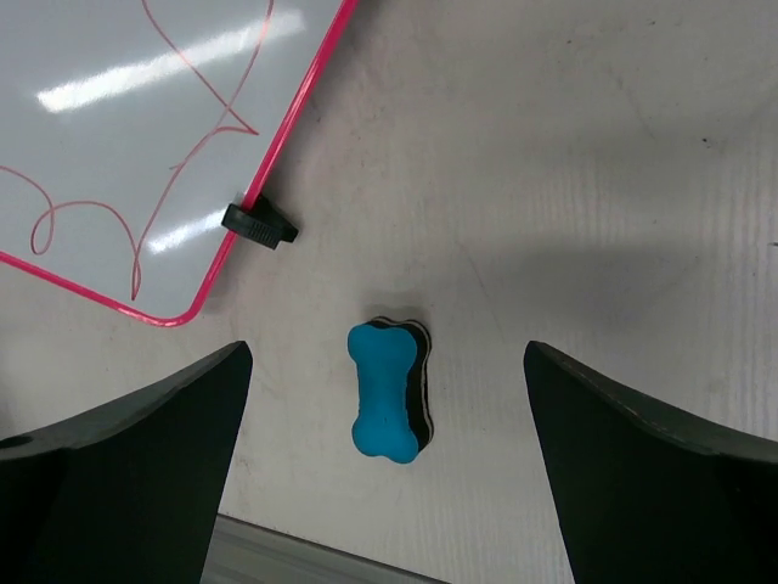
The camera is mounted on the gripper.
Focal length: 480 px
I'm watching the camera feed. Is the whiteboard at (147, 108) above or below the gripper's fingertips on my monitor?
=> In the image, the whiteboard at (147, 108) is above the gripper's fingertips.
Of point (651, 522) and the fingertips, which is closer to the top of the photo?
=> The fingertips are nearer the top of the photo than point (651, 522).
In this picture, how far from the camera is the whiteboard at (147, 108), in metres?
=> Its depth is about 0.225 metres.
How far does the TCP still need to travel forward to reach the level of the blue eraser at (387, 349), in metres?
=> It's 0.048 metres.
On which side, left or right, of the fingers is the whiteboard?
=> Looks like left.
